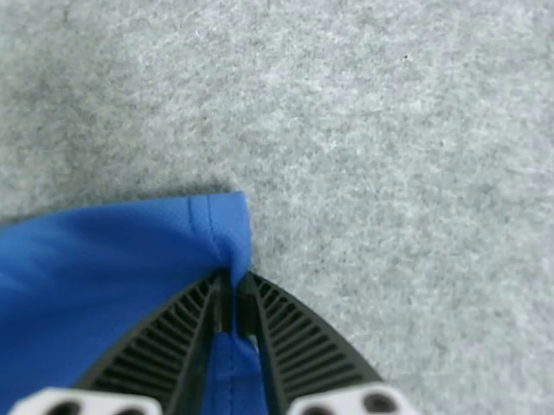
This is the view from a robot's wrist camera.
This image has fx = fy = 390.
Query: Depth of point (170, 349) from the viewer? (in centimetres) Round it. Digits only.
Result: 9
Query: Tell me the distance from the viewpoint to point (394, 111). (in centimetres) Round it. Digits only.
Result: 15
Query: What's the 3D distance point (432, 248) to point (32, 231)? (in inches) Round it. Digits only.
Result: 5
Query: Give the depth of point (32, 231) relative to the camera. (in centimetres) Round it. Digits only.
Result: 13
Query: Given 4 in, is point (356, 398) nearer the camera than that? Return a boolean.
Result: True
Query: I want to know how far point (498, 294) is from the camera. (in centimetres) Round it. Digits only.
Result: 14
